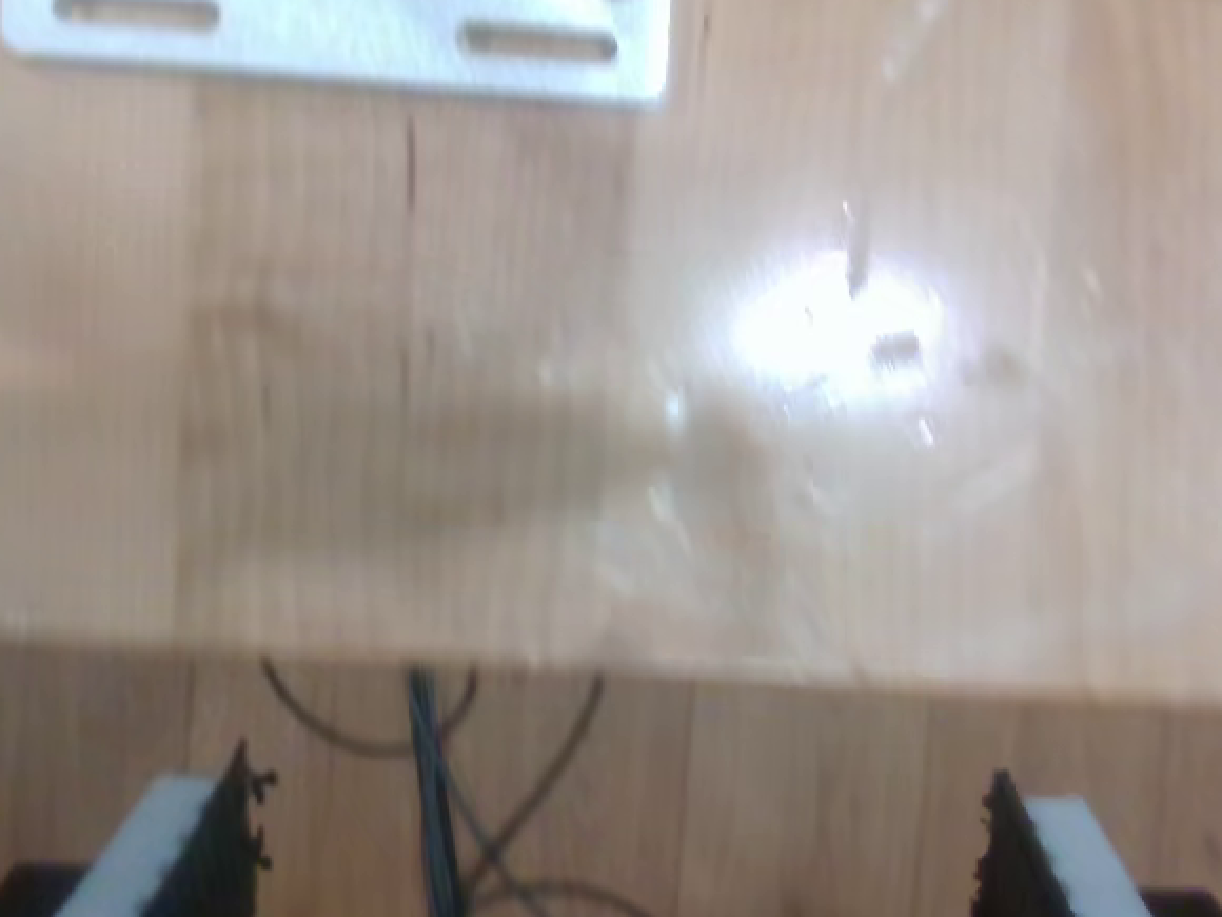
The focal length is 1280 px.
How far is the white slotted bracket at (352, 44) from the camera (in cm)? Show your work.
True size ≈ 13.4 cm
Edges: (5, 44), (668, 44)
Apparent size = 668 - 5 = 663 px
Distance = focal length × true size / apparent size = 1280 × 13.4 / 663 = 25.9 cm
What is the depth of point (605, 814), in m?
0.860
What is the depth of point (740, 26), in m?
0.272
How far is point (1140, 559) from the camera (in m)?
0.292
